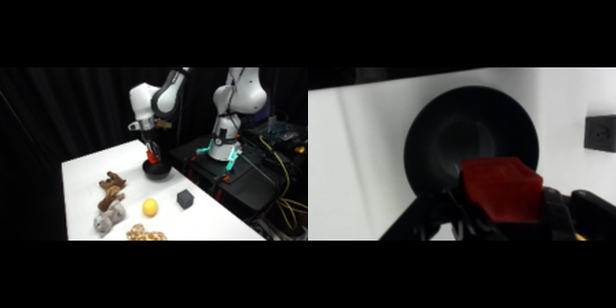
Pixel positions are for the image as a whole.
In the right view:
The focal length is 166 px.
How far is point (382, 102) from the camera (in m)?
0.244
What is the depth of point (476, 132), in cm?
26.8
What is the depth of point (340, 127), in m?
0.242
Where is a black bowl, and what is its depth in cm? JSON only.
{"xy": [446, 140], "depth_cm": 26.3}
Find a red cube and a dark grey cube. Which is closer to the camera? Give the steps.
Red cube: pixel (502, 188), depth ≈ 10.6 cm
Dark grey cube: pixel (601, 132), depth ≈ 27.2 cm
Comparison: 10.6 < 27.2
Answer: red cube
